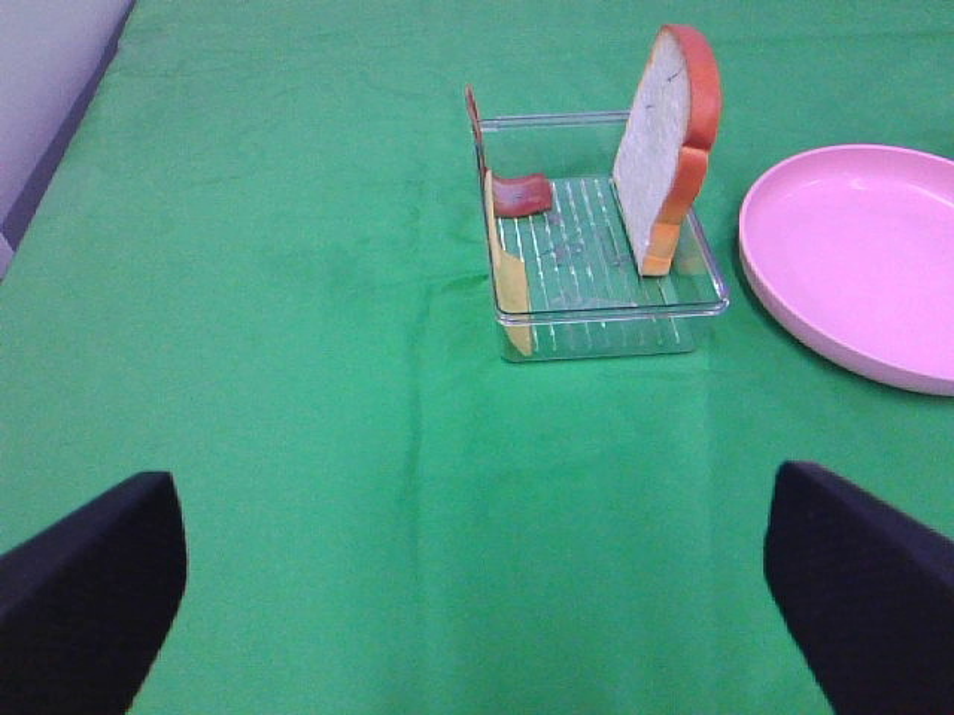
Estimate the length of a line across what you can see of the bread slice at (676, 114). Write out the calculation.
True span: about 13.8 cm
Endpoints: (633, 250), (702, 35)
Span in the image = sqrt((702 - 633)^2 + (250 - 35)^2) = 226 px
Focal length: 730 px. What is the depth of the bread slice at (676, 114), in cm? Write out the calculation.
Depth = focal length * true span / span in the image = 730 * 13.8 / 226 = 44.6 cm
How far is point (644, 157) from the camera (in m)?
0.47
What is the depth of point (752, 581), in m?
0.36
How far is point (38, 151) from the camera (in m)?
0.59
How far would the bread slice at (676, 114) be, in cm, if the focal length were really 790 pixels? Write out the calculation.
Depth = focal length * true span / span in the image = 790 * 13.8 / 226 = 48.2 cm
